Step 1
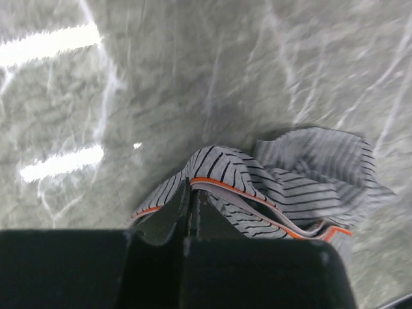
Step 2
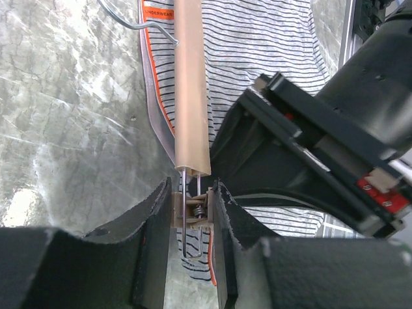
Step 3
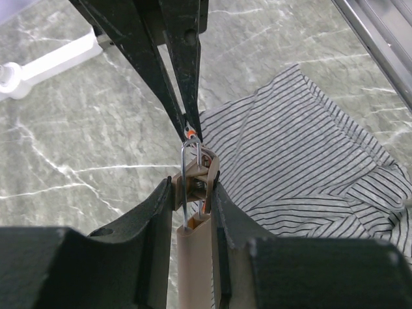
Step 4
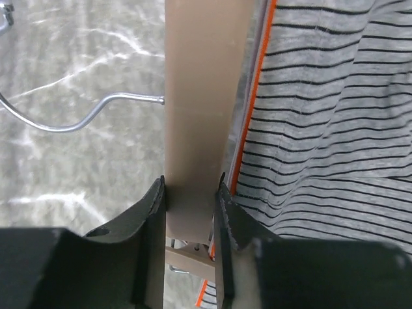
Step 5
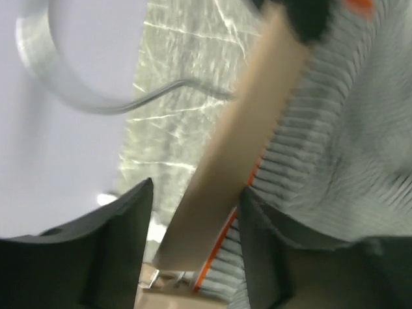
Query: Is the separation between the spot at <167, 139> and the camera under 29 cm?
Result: No
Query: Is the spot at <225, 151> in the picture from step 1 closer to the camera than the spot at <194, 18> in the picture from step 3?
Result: No
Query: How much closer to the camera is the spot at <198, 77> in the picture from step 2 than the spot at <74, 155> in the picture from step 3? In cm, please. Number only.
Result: 18.8
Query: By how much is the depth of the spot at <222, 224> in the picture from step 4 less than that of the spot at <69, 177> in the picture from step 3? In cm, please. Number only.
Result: 28.0
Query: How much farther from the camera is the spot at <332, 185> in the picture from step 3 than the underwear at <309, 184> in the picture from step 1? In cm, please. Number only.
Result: 4.9
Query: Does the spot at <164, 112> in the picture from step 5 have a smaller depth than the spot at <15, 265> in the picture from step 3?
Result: No
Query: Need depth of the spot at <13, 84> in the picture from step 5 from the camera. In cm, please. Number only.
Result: 46.2
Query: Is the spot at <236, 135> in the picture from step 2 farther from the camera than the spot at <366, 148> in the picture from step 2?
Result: Yes
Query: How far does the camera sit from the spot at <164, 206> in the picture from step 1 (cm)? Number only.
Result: 10.1
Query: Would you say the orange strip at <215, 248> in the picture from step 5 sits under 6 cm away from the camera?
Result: No
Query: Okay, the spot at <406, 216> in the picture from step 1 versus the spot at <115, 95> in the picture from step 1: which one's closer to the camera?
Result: spot at <115, 95> in the picture from step 1
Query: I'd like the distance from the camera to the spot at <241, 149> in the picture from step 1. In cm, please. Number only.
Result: 21.1
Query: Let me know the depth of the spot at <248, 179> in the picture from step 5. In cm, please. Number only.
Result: 12.8
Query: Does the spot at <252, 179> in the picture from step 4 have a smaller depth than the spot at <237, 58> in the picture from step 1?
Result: Yes
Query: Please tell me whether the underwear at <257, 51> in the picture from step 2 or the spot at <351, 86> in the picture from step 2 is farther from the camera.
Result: underwear at <257, 51> in the picture from step 2
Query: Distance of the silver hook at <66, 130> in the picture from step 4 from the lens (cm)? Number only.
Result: 24.1
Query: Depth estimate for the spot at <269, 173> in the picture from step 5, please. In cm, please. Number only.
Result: 14.0
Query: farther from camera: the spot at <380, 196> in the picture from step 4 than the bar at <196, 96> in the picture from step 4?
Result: Yes
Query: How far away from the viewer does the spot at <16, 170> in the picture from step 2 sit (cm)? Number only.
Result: 17.4
